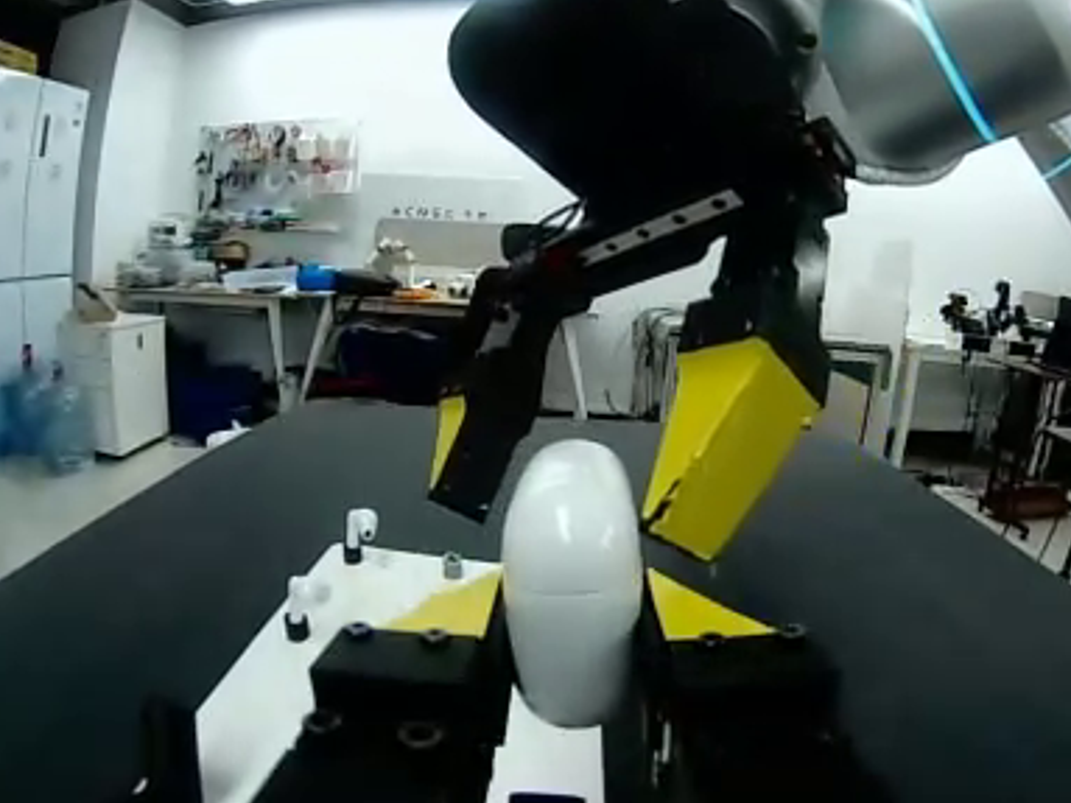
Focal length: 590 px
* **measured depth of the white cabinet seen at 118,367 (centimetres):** 197.1
